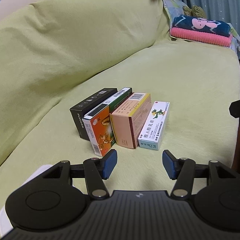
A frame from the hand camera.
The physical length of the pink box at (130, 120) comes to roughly 12.2 cm.
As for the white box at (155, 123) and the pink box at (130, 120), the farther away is the white box.
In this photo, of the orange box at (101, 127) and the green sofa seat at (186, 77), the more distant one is the green sofa seat.
